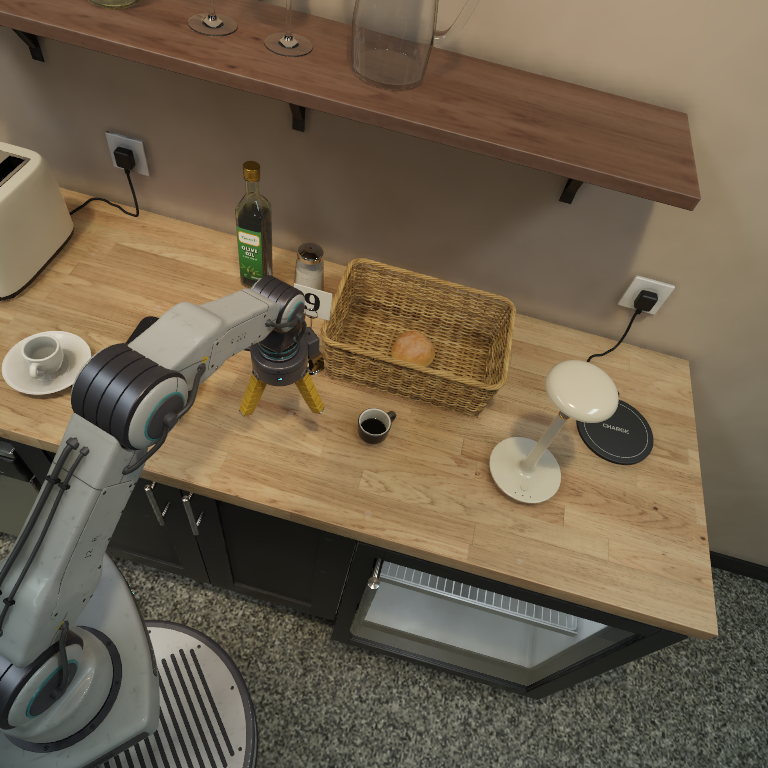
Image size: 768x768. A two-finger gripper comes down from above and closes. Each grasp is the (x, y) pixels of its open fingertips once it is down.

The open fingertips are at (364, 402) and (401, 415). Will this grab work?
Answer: No

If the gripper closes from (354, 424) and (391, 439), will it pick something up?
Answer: Yes

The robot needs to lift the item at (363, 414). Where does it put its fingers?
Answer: [[350, 430], [392, 441]]

